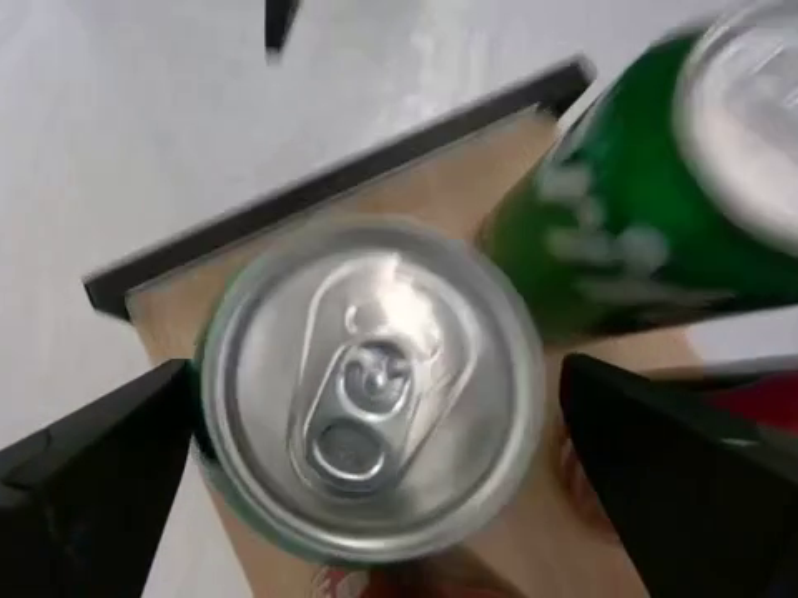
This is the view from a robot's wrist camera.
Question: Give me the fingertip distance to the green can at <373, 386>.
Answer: The gap is 2.7 centimeters.

